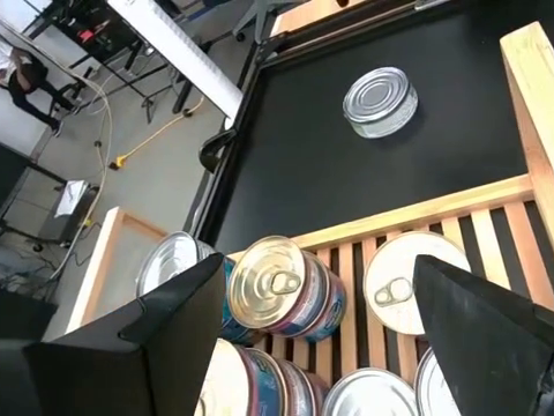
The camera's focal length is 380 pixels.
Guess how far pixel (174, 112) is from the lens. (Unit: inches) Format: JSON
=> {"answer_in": 117.4}
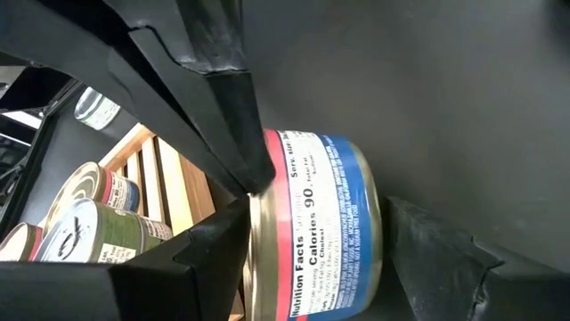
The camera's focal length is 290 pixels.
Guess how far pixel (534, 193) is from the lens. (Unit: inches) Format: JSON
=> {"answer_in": 4.9}
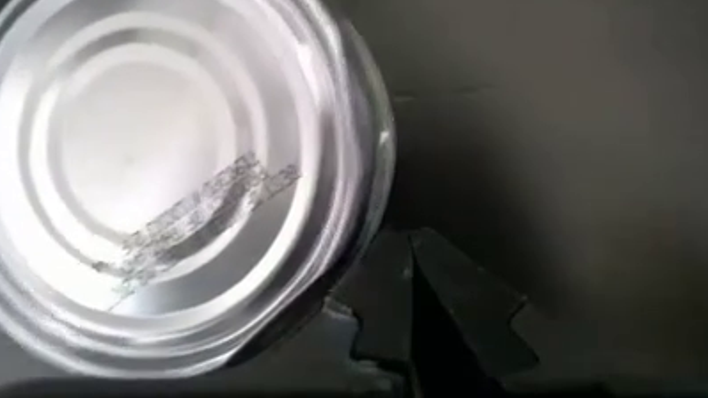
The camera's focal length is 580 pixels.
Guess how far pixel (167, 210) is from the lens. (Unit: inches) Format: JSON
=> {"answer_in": 4.1}
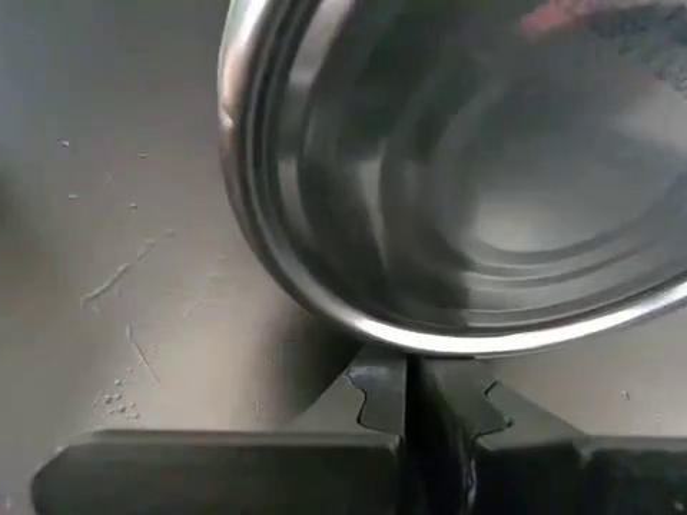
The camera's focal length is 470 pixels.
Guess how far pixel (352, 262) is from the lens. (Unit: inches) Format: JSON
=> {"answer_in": 3.2}
